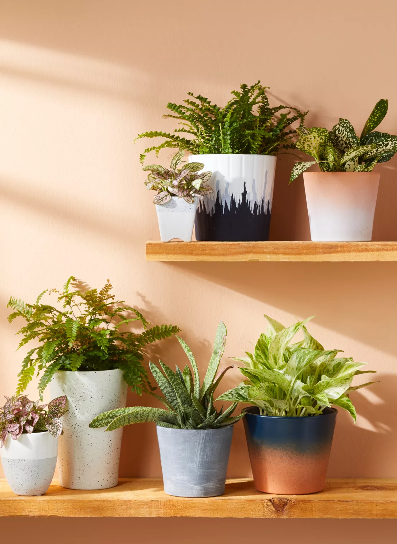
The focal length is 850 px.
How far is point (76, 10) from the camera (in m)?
1.630
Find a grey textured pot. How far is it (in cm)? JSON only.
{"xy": [194, 460], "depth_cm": 146.2}
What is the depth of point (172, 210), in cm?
147.7
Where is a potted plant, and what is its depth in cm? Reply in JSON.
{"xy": [86, 371], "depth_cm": 152.2}
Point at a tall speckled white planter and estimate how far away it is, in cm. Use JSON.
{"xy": [82, 440], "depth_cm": 152.1}
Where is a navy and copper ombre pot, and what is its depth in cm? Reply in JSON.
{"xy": [289, 451], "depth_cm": 145.7}
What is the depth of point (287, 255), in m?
1.454
